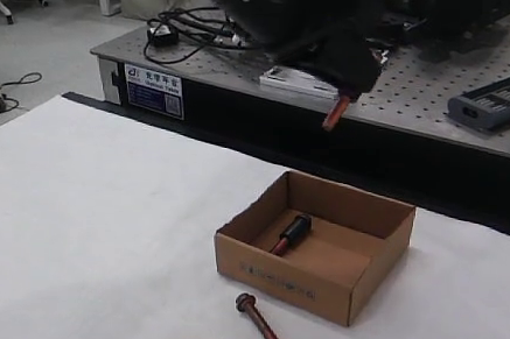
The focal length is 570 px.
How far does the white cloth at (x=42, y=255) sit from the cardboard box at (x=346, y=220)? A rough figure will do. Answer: Roughly 13 in
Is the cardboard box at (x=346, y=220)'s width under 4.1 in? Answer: No
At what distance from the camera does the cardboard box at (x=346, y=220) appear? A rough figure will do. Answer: Roughly 24 in
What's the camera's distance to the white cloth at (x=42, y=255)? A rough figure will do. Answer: Roughly 24 in
